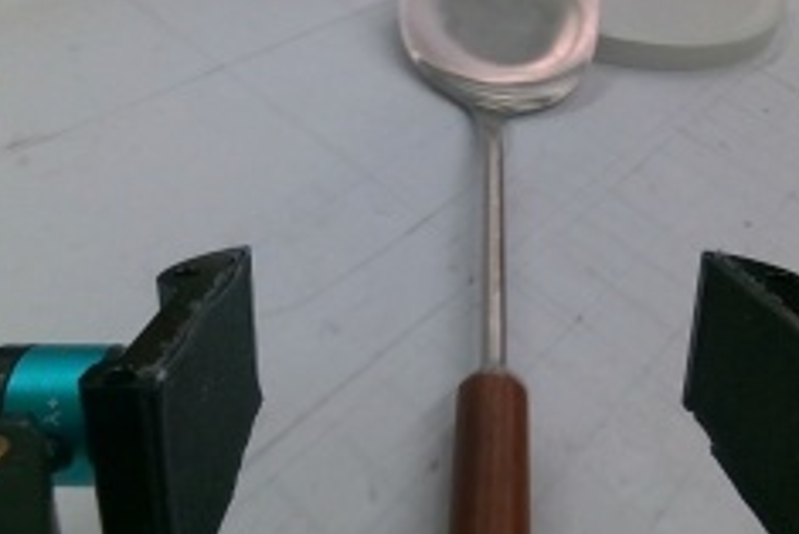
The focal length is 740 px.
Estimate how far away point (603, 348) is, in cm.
21.2
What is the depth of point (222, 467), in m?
0.088
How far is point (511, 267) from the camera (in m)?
0.228
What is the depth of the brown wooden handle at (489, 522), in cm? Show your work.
Real size ~ 1.7 cm
Edge pixels: (450, 522), (528, 522)
Size in the image = 528 - 450 = 78 px
Depth = focal length * real size / size in the image = 740 * 1.7 / 78 = 16.1 cm
